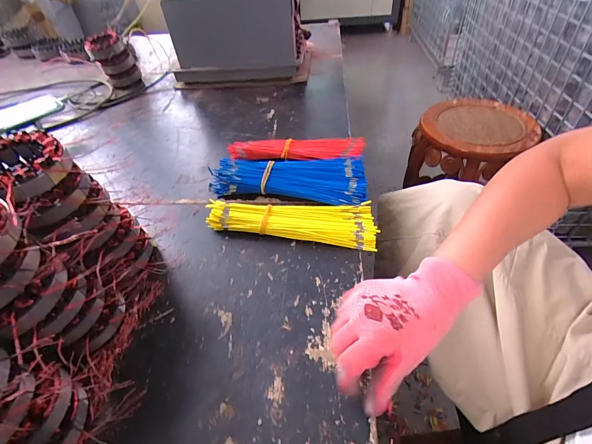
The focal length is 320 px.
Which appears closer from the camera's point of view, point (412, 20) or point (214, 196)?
point (214, 196)

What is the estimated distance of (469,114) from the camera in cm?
95.4

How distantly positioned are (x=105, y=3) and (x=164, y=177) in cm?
202.9

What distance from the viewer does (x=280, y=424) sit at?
0.299m

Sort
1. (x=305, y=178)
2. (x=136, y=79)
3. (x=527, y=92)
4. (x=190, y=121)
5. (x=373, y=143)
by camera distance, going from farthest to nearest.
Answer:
(x=373, y=143)
(x=527, y=92)
(x=136, y=79)
(x=190, y=121)
(x=305, y=178)

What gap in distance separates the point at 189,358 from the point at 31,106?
0.687 metres

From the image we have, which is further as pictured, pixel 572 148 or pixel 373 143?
pixel 373 143

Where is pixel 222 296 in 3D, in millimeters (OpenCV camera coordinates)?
(-92, 93, 401)

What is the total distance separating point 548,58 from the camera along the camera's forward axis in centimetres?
87.5

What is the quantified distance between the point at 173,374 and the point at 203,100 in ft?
2.110

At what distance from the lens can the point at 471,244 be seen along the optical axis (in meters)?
0.306

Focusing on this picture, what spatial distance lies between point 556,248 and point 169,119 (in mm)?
749

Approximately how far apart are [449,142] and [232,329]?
31.37 inches

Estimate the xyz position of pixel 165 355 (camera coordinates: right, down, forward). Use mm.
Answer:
(-145, 148, 356)

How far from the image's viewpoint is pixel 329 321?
1.189ft

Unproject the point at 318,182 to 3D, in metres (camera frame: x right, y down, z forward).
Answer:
(0.035, -0.061, 0.497)

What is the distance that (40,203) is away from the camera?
12.12 inches

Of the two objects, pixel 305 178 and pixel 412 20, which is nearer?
pixel 305 178

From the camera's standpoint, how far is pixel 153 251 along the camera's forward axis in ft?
1.501

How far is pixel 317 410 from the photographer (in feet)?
0.992

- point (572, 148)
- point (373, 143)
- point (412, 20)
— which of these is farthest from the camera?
point (412, 20)

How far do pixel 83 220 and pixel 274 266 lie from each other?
22.3cm

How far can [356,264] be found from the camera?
0.413 m
